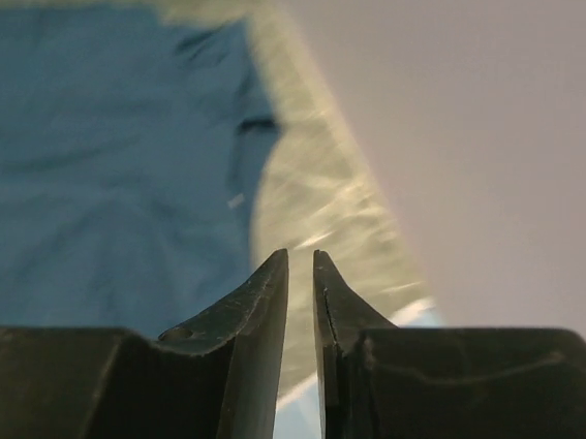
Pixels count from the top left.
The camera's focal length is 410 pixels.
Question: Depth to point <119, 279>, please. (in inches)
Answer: 10.3

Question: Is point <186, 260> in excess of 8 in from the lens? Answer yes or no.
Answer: yes

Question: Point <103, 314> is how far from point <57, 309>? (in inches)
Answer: 1.0

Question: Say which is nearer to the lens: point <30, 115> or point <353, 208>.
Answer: point <30, 115>

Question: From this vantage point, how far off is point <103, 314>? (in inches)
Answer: 10.0

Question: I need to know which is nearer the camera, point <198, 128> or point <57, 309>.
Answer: point <57, 309>

